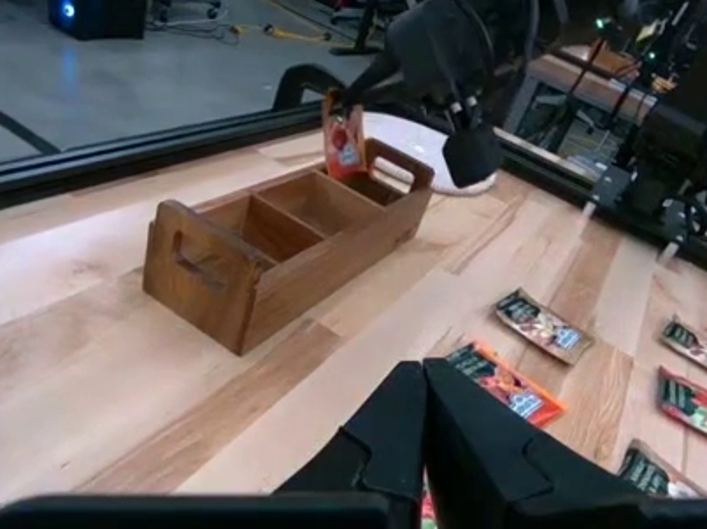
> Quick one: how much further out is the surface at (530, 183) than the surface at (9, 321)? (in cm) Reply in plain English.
44.5 centimeters, approximately.
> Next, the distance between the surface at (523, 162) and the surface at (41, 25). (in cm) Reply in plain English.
Around 329.8 centimeters.
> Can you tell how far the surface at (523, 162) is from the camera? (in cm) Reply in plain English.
The depth is 75.8 centimeters.
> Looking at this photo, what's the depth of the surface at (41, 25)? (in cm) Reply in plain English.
317.8 centimeters.
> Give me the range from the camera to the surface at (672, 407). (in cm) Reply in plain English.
Approximately 40.0 centimeters.
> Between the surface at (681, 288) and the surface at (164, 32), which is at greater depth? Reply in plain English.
The farther one is the surface at (164, 32).
